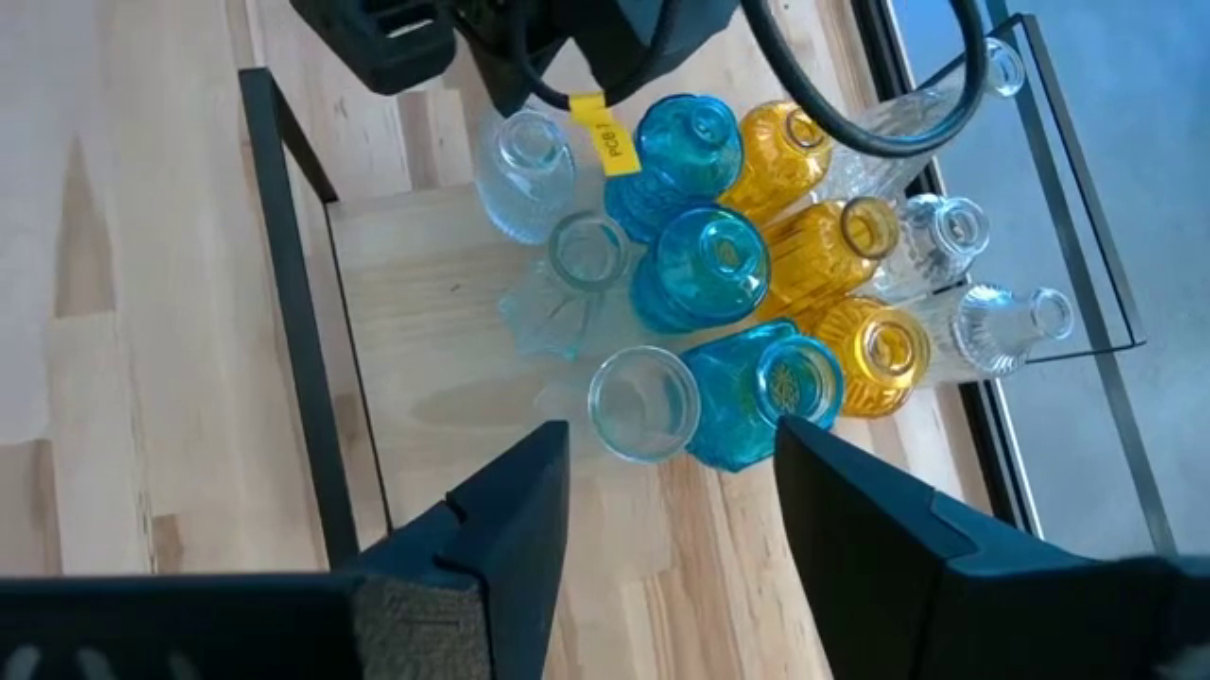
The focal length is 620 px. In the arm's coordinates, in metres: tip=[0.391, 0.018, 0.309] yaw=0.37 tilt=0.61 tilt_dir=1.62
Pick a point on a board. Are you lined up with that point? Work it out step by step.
Board: pixel (426, 416)
Spot straight below the gripper: (529, 465)
Offset right in the image ≈ -0.065 m
Offset up in the image ≈ 0.028 m
Image right, in the arm's axes = (cos(yaw), sin(yaw)) = (cos(0.37), sin(0.37)) = (0.932, 0.362)
Image up, in the arm's axes = (-sin(yaw), cos(yaw)) = (-0.362, 0.932)
Move = offset right * image right + offset up * image up = -0.065 * (0.932, 0.362) + 0.028 * (-0.362, 0.932) = (-0.071, 0.003) m
Goal = tip + move = (0.391, 0.018) + (-0.071, 0.003) = (0.320, 0.021) m
Length of the move = sqrt((-0.071)^2 + 0.003^2) = 0.071 m
Lined up (within 0.02 m)? 0.071 >= 0.02, so no
